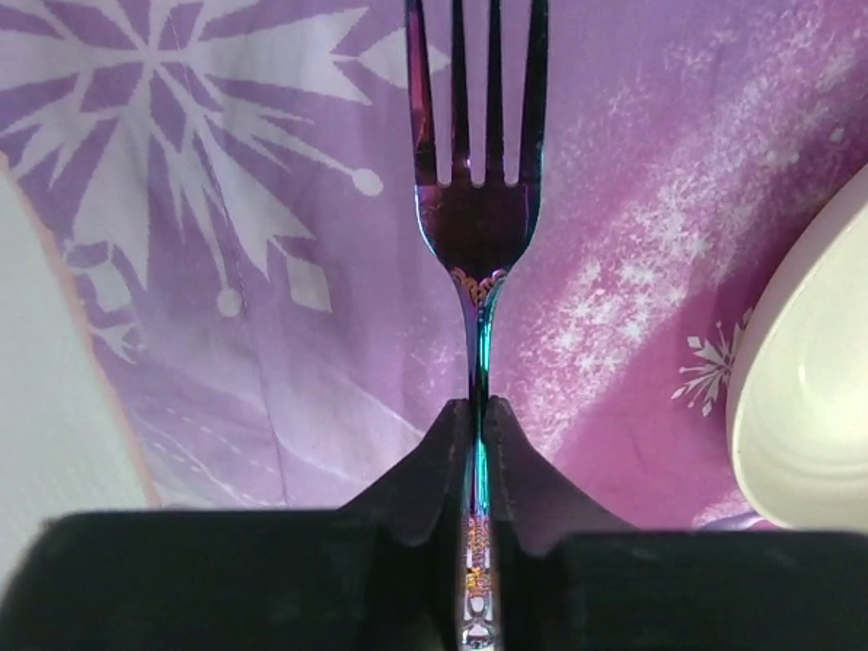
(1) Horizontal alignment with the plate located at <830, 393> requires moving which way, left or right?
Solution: right
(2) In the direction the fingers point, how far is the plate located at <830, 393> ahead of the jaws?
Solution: 4.0 centimetres
